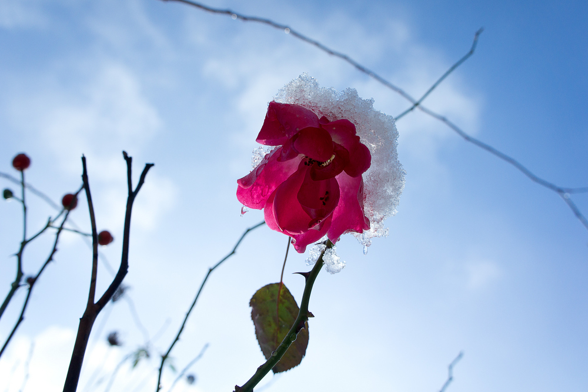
What is the length of the green leaf at pixel x=277, y=324 at its widest or tallest, whichever is longer in cm? Reply in plain English. The real-world length of the green leaf at pixel x=277, y=324 comes to approximately 4.4 centimeters.
3 centimeters of clearance, enough for the pink rose at pixel x=308, y=176? no
Which object lies further away from the lens, the green leaf at pixel x=277, y=324 or the rose petal at pixel x=291, y=203? Reply in plain English. Of the two, the green leaf at pixel x=277, y=324 and the rose petal at pixel x=291, y=203, the farther is the green leaf.
Measure the rose petal at pixel x=291, y=203 for me, longest side. [cm] Reply in plain English. Lengthwise, the rose petal at pixel x=291, y=203 comes in at around 3.1 centimeters.
how wide would u say the green leaf at pixel x=277, y=324 is
[cm] Reply in plain English. Width-wise, the green leaf at pixel x=277, y=324 comes in at 2.7 centimeters.
Which one's further back, the thin twig at pixel x=196, y=299 or the pink rose at pixel x=308, y=176? Reply in plain English. For the thin twig at pixel x=196, y=299 versus the pink rose at pixel x=308, y=176, the deeper object is the thin twig.
